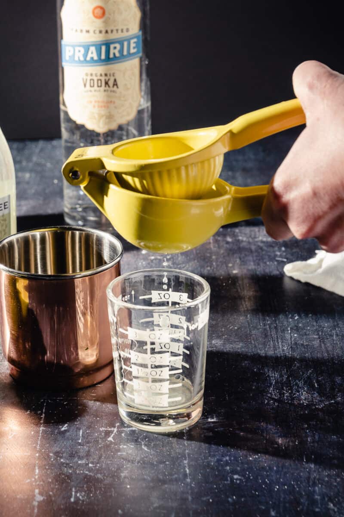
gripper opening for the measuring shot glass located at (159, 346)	0.053m.
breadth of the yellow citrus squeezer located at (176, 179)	0.070m.
